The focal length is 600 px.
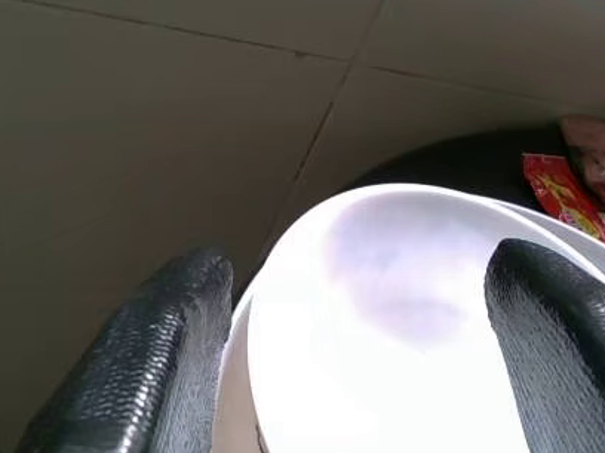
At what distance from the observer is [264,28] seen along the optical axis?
0.998ft

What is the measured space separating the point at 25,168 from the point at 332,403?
0.257 metres

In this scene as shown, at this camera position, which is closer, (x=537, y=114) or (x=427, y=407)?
(x=427, y=407)

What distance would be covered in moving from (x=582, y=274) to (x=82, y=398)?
0.217 ft

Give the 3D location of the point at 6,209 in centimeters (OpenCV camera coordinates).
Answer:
(-18.7, -1.1, 37.9)

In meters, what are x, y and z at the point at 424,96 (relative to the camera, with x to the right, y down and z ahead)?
(0.075, -0.079, 0.365)

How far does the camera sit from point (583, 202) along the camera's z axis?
342mm

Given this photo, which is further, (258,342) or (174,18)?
(174,18)

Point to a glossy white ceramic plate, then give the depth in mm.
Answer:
(427, 382), 208 mm

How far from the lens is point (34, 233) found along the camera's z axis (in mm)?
403

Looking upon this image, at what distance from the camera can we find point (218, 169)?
1.256ft

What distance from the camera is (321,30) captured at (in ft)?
1.022

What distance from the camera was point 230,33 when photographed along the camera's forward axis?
0.994ft

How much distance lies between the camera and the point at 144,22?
290 mm

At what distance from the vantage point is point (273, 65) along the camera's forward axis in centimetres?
32.4

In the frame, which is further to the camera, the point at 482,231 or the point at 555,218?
the point at 555,218

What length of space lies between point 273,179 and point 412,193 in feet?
0.650

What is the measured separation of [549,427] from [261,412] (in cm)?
6.5
